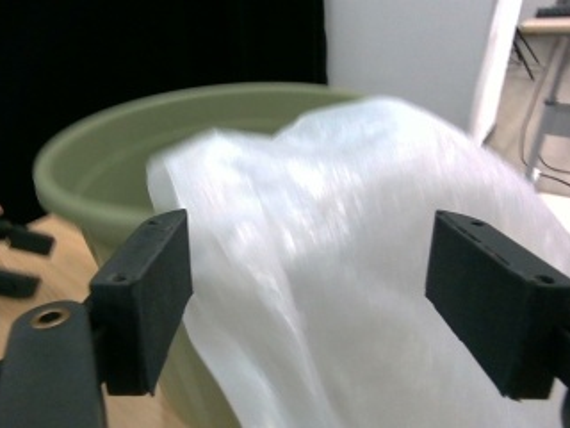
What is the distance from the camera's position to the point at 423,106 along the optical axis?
5.968 ft

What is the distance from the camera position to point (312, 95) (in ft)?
1.000

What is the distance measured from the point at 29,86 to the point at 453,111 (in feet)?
5.434

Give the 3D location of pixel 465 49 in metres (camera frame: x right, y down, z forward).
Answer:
(0.757, -0.691, 1.632)

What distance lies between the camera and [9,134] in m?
1.097

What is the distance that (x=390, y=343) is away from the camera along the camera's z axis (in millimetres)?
176

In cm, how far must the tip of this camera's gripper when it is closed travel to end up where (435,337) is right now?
10.6

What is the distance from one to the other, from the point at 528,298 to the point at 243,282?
3.93 inches

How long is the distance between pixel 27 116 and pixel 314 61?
1.150 m

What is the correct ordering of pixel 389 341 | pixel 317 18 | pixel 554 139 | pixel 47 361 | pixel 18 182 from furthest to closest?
pixel 554 139, pixel 317 18, pixel 18 182, pixel 389 341, pixel 47 361

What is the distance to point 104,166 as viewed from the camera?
26.4 cm

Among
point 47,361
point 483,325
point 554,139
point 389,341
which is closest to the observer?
point 47,361

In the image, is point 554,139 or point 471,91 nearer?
point 471,91

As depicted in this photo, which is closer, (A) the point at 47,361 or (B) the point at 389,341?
(A) the point at 47,361

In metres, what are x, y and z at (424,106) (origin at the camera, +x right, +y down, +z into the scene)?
(0.651, -0.503, 1.817)

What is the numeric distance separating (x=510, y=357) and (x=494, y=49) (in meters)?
2.037

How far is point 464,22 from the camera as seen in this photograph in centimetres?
158.7

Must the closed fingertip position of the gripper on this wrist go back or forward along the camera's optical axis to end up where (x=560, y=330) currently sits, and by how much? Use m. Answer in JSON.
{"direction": "back", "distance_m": 0.044}

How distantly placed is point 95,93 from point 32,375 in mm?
1427

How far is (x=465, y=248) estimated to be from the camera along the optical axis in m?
0.087

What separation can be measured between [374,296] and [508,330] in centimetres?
10.2

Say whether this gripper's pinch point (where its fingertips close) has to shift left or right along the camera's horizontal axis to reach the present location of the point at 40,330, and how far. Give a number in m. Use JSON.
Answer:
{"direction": "left", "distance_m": 0.044}

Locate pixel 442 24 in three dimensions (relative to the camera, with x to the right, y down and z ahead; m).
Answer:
(0.657, -0.792, 1.621)

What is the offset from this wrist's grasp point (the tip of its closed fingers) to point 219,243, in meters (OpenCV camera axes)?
(-0.032, 0.005, 0.040)

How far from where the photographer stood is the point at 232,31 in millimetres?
1534

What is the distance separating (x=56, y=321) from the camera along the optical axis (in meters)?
0.062

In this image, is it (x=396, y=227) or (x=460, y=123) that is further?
(x=460, y=123)
